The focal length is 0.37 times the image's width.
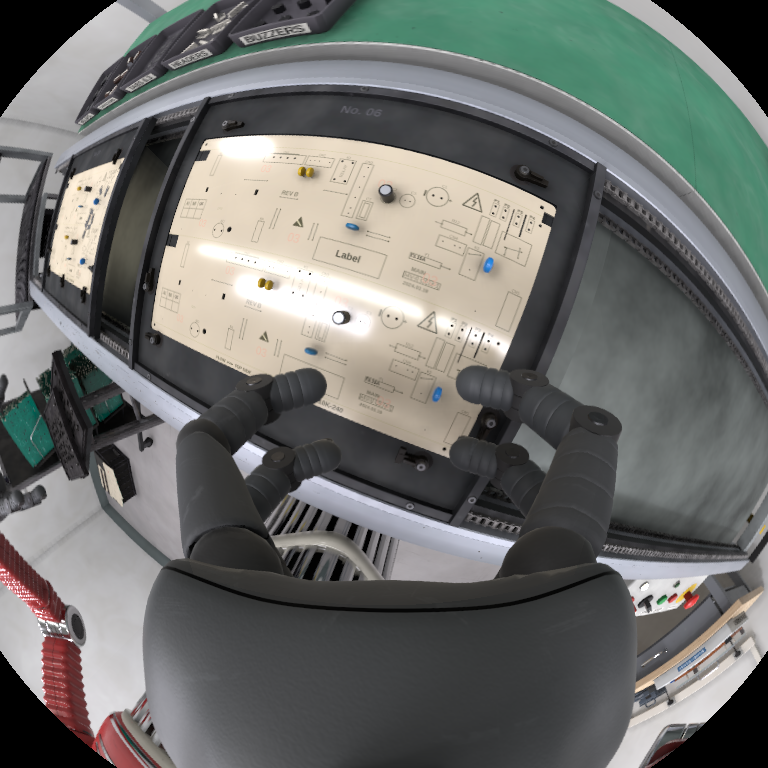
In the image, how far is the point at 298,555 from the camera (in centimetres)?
38.6

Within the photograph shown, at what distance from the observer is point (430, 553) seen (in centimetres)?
117.2

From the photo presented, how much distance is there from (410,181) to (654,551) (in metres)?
0.444

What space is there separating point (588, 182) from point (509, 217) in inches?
2.74

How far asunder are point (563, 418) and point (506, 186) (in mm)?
137

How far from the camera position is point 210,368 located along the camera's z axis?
0.608 feet

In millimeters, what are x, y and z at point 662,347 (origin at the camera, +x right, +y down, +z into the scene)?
(290, -38, 189)

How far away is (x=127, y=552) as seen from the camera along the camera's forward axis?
1525 mm

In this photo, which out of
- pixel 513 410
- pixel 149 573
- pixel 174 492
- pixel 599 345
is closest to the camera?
pixel 513 410

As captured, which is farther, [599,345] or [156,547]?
[156,547]

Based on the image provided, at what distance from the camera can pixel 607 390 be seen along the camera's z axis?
0.697ft

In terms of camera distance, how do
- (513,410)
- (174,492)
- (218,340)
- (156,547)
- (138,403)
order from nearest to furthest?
(513,410) → (218,340) → (138,403) → (174,492) → (156,547)

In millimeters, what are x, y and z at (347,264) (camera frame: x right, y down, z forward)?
(-21, -69, 153)

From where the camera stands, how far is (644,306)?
0.605 feet

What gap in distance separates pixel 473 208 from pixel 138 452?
7.338 feet

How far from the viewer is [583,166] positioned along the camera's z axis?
0.352ft

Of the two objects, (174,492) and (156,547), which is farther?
(156,547)

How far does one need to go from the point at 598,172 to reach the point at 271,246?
216 millimetres

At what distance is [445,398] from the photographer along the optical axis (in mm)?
164

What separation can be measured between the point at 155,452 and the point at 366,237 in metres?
1.943

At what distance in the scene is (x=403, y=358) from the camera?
16.2 centimetres

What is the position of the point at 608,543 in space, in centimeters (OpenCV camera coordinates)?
(22.7, 16.1, 18.8)

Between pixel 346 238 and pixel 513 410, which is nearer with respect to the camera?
pixel 513 410
